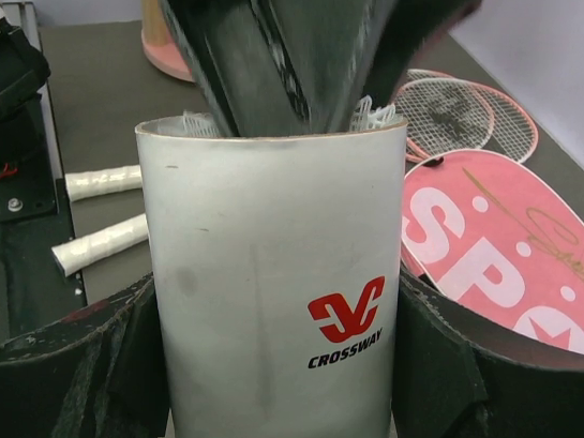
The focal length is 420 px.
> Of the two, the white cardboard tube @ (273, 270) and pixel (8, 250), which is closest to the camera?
The white cardboard tube @ (273, 270).
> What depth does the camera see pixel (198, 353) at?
About 89 millimetres.
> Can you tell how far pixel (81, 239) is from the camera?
About 403 millimetres.
